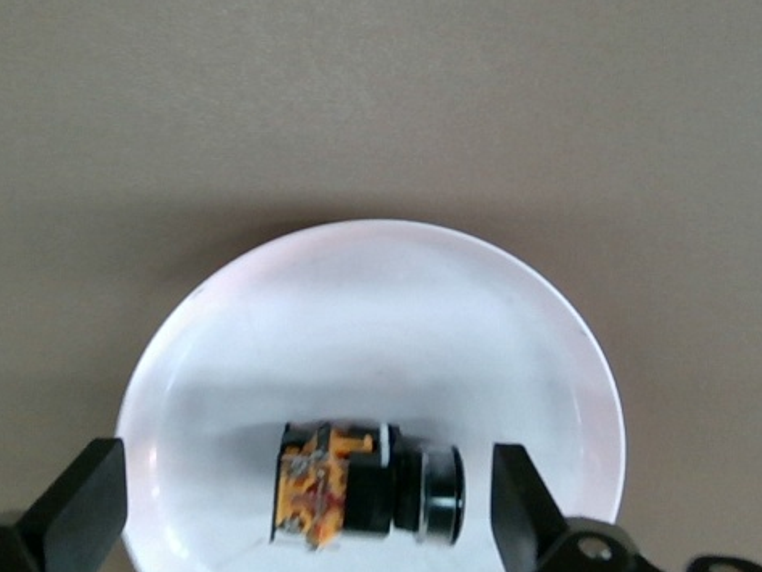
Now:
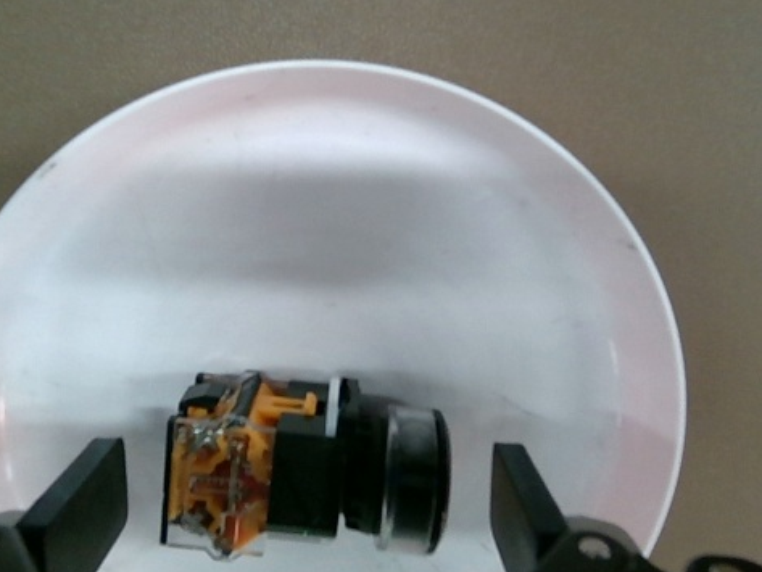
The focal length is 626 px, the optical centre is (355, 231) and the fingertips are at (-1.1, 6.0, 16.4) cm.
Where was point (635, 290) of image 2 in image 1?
[586, 359]
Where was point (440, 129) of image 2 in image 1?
[452, 255]
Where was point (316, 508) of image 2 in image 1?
[375, 515]
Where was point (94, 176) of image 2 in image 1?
[221, 295]
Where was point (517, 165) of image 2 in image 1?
[505, 276]
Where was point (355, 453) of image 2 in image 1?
[401, 477]
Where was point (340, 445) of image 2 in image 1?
[392, 472]
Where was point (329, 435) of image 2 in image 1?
[384, 465]
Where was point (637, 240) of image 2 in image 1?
[586, 329]
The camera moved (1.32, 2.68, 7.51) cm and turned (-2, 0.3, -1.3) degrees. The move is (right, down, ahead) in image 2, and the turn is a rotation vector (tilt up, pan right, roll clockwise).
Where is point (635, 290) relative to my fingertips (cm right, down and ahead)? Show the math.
In image 1: (586, 359)
Lens distortion: small
Corrected for the turn = (586, 359) rotated by (2, -0.3, 1.3) degrees = (578, 341)
Shift in x = 578 - 635 = -57 px
Pixels from centre = 578 - 355 = 223 px
Depth = (focal length × move right - pixels from centre × move ahead) / shift = (626 × 1.32 - 223 × 7.51) / (-57) = (826.32 - 1674.73) / (-57) = -848.41 / (-57) = 14.9 cm
Right of the camera = (x - centre x) × depth / focal length = (635 - 355) × 14.9 / 626 = 6.7 cm
Down from the camera = (y - centre y) × depth / focal length = (290 - 231) × 14.9 / 626 = 1.4 cm
Offset = (right, down, depth) - fingertips = (6.7, 1.4, 14.9) - (-1.1, 6.0, 16.4) = (7.8, -4.6, -1.5) cm
Between the fingers? no
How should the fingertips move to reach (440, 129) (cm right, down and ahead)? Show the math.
In image 1: (452, 255)
Lens distortion: small
Corrected for the turn = (452, 255) rotated by (2, -0.3, 1.3) degrees = (448, 235)
Shift in y = 235 - 129 = 106 px
Pixels from centre = 235 - 231 = 4 px
Depth = (focal length × move down - pixels from centre × move ahead) / shift = (626 × 2.68 - 4 × 7.51) / 106 = (1677.68 - 30.04) / 106 = 1647.64 / 106 = 15.5 cm
Right of the camera = (x - centre x) × depth / focal length = (440 - 355) × 15.5 / 626 = 2.1 cm
Down from the camera = (y - centre y) × depth / focal length = (129 - 231) × 15.5 / 626 = -2.5 cm
Offset = (right, down, depth) - fingertips = (2.1, -2.5, 15.5) - (-1.1, 6.0, 16.4) = (3.2, -8.5, -0.9) cm
Between the fingers? no
